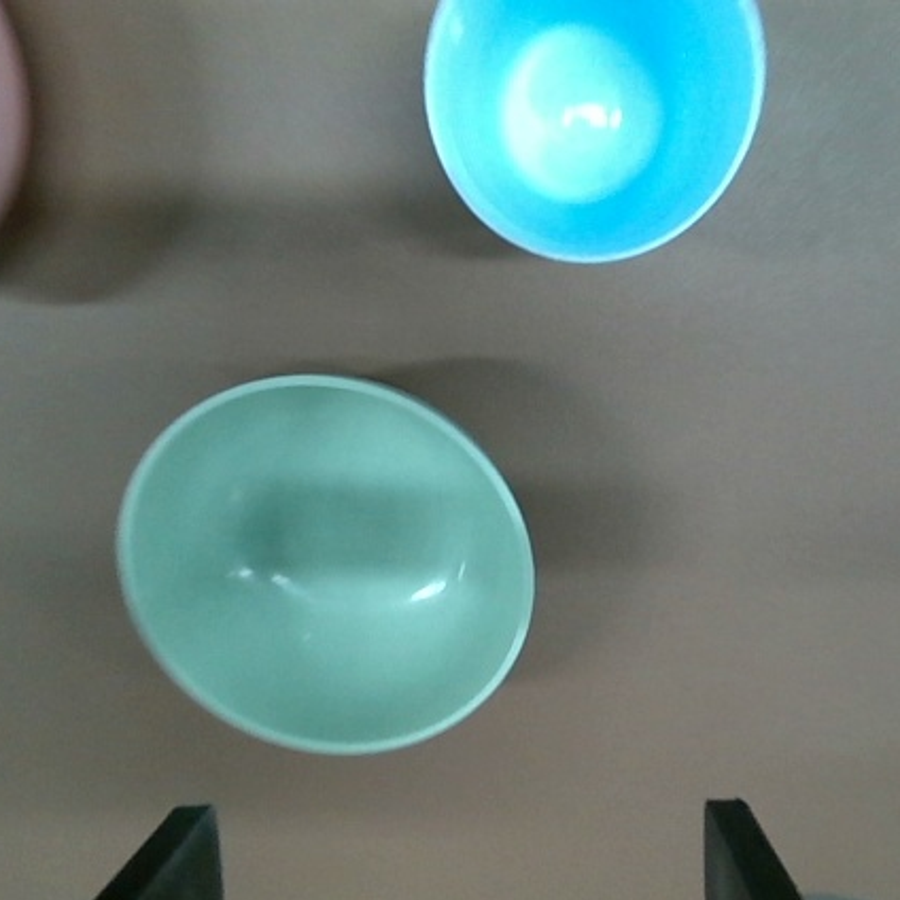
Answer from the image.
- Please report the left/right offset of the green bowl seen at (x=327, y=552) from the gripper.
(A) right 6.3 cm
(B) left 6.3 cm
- B
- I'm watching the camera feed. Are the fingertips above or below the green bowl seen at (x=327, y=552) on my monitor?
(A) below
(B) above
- A
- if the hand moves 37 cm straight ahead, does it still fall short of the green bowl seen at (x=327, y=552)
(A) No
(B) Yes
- A
